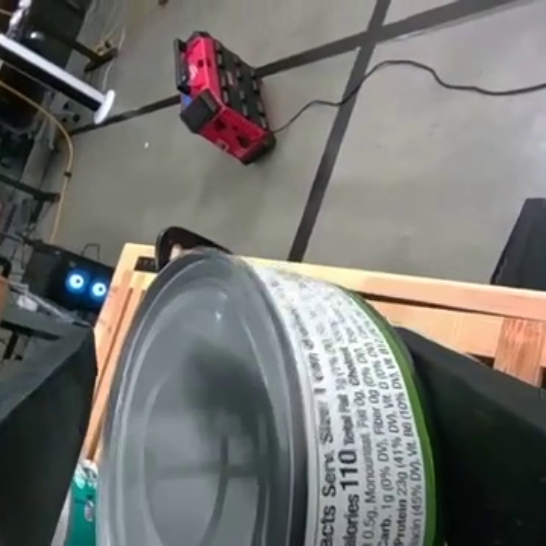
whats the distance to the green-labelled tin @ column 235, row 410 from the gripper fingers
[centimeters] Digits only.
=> 2.0
